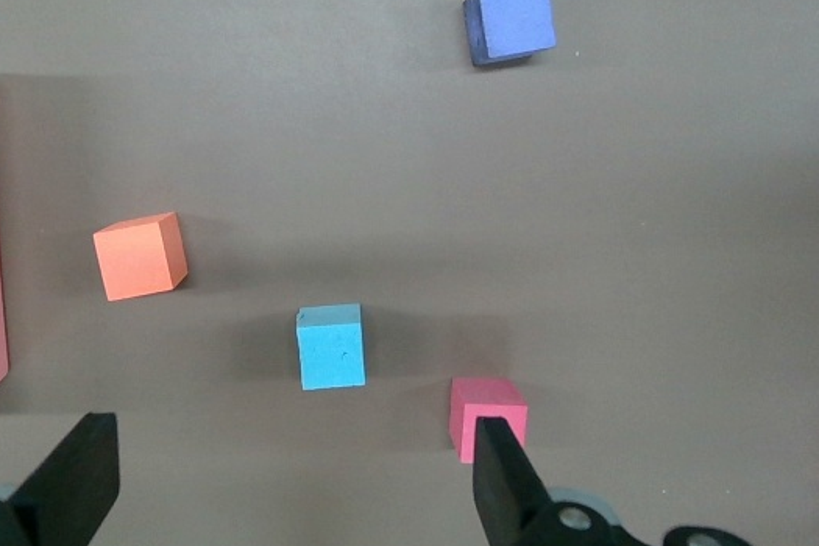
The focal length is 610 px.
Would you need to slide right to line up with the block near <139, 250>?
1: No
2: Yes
1
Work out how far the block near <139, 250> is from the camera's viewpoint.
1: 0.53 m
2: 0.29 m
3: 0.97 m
1
